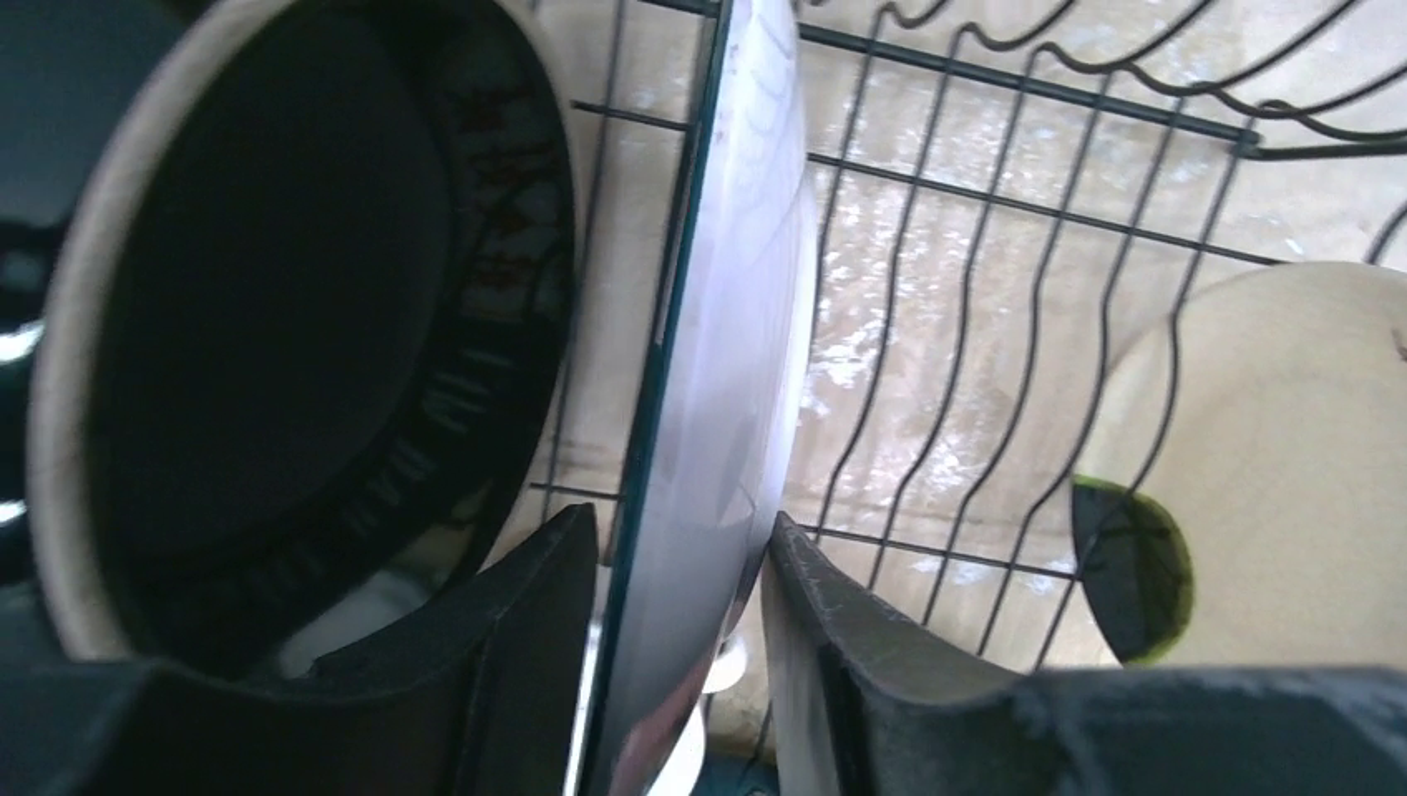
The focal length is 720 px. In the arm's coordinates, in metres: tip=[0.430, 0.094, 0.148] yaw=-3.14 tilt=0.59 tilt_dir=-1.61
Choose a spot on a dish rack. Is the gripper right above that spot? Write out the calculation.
Dish rack: at (1087, 153)
Where the gripper would land: (677, 519)
Gap right in the picture ≈ 0.145 m
Gap up in the picture ≈ 0.085 m
Picture right, in the arm's axes = (cos(yaw), sin(yaw)) = (cos(-3.14), sin(-3.14)) = (-1.000, -0.002)
Picture up, in the arm's axes = (-sin(yaw), cos(yaw)) = (0.002, -1.000)
Move = gap right · picture right + gap up · picture up = 0.145 · (-1.000, -0.002) + 0.085 · (0.002, -1.000) = (-0.145, -0.085) m
Goal = tip + move = (0.430, 0.094) + (-0.145, -0.085) = (0.285, 0.009) m
Length of the move = √((-0.145)² + (-0.085)²) = 0.168 m
Lined up (within 0.02 m)? 0.168 ≥ 0.02, so no
